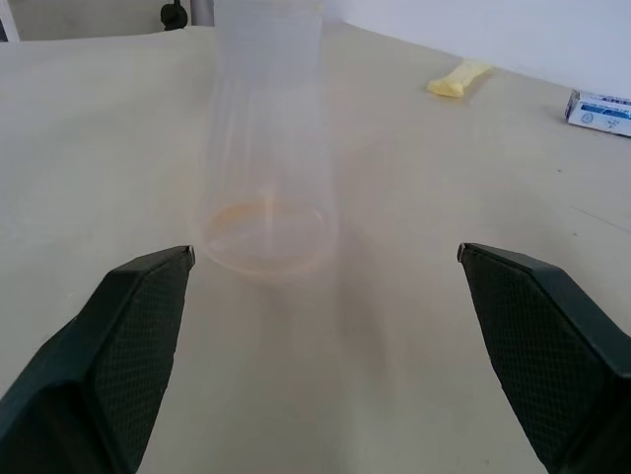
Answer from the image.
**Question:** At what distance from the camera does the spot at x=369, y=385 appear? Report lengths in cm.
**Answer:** That's 16.6 centimeters.

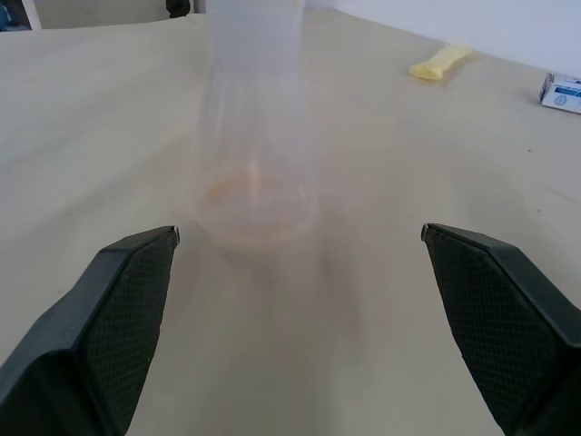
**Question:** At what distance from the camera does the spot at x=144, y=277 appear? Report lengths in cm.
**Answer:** That's 7.7 centimeters.

